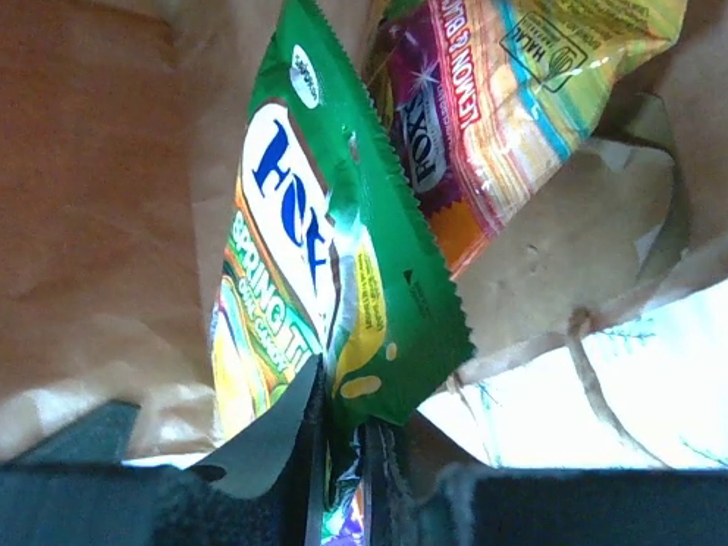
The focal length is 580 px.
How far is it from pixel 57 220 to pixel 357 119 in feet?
0.67

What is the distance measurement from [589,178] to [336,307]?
0.09 metres

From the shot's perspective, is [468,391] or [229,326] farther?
[468,391]

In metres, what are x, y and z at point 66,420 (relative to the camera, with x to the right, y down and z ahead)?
(-0.119, 0.059, 0.223)

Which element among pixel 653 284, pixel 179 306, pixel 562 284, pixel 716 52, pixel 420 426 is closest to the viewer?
pixel 420 426

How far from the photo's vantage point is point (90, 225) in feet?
0.84

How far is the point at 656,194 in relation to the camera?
5.98 inches

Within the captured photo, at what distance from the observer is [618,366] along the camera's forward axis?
16.9cm

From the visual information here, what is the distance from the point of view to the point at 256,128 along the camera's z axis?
0.451 feet

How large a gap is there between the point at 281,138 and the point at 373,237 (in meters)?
0.04

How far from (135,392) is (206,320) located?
1.69 inches

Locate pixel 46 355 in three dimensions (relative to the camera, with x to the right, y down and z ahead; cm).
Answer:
(-12.8, 3.3, 22.5)

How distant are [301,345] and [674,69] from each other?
4.47 inches

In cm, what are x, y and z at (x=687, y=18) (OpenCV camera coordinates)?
(7.7, -6.0, 14.0)

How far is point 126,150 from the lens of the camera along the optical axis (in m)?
0.28

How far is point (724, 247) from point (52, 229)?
9.79 inches

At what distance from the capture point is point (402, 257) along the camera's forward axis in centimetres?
9.0

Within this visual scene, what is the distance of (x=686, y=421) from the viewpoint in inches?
6.15

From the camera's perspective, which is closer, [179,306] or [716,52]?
[716,52]

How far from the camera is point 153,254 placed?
262 millimetres

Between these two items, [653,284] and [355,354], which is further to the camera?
[653,284]

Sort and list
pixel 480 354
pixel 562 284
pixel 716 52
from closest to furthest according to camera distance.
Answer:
pixel 716 52 → pixel 562 284 → pixel 480 354

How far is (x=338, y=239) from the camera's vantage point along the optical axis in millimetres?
111
